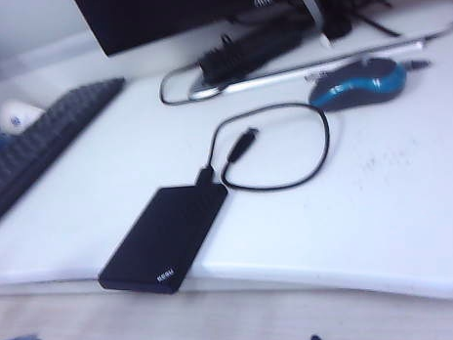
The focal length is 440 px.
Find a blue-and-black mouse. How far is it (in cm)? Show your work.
Position in the image: (368, 80)
Edges: (311, 92), (406, 74)
Apparent span = √((406 - 311)² + (92 - 74)²) = 97 px
True span ≈ 9.2 cm
Depth = focal length × true span / apparent span = 440 × 9.2 / 97 = 41.7 cm
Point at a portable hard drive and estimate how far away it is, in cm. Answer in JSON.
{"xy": [155, 254], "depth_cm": 37.2}
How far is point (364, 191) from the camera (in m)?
0.350
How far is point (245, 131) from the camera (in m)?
0.501
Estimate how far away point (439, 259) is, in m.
0.276
